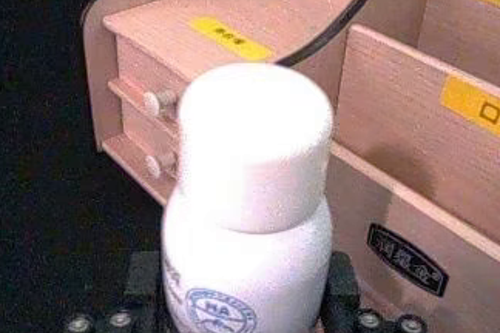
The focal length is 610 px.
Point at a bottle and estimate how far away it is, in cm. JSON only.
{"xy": [249, 224], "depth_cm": 12.3}
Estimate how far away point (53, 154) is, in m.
0.348
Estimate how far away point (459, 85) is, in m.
0.227
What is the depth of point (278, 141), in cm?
11.5
